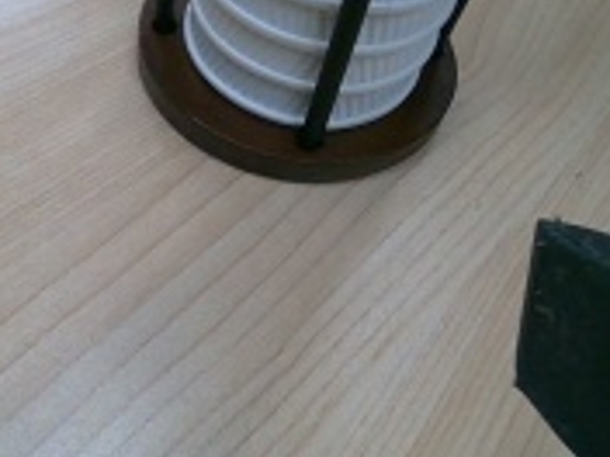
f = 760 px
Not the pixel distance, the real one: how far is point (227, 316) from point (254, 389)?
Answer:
~2.2 centimeters
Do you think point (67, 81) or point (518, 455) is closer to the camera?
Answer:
point (518, 455)
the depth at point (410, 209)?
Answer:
~24.0 centimeters
